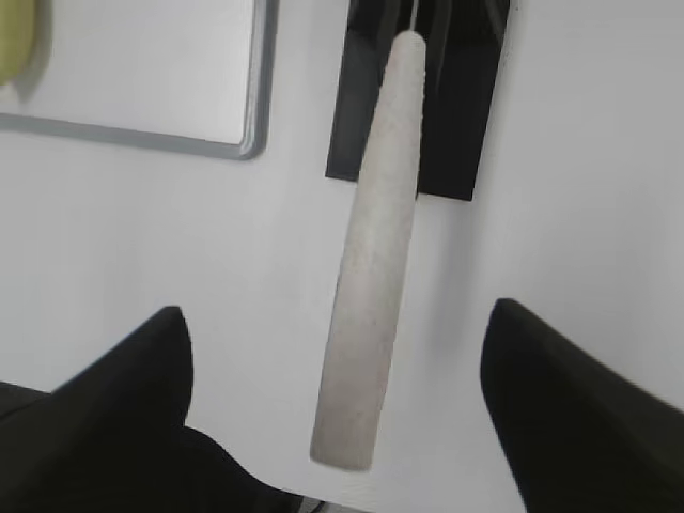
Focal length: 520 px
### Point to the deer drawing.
No deer drawing in view, so I can't say.

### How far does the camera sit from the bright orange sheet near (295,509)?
I don't see the bright orange sheet anywhere in the frame.

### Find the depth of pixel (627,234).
273 mm.

